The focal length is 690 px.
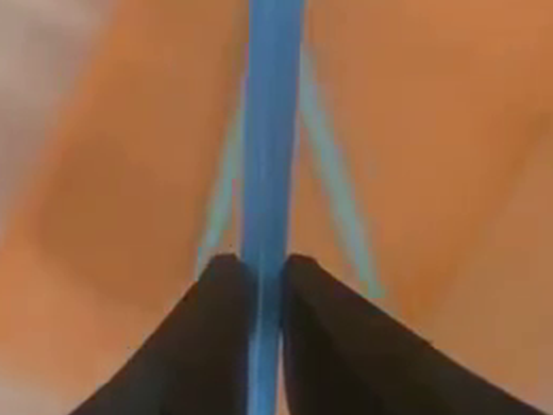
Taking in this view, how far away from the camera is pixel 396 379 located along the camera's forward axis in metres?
0.070

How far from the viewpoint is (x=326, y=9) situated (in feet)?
0.847

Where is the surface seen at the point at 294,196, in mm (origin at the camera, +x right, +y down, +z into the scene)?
(6, -4, 277)

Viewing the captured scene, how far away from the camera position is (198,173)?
268 millimetres

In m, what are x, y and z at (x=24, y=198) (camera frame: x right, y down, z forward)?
(-0.099, -0.003, 0.259)

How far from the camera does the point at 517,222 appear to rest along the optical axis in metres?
0.299

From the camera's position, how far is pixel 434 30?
0.878ft

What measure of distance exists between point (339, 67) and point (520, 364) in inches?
6.23

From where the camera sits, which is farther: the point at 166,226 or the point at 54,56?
the point at 166,226

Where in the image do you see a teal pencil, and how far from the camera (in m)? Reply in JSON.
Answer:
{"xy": [266, 60], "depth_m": 0.088}

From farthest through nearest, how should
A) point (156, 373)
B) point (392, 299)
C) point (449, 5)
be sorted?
point (392, 299) → point (449, 5) → point (156, 373)

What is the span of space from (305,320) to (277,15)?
38 millimetres

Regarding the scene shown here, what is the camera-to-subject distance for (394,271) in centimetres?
29.5

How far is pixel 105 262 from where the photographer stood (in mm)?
272

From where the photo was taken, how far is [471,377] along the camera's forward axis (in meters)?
0.072

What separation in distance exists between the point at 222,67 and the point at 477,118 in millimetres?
104

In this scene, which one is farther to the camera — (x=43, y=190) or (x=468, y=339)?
(x=468, y=339)

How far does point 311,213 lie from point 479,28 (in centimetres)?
9.6
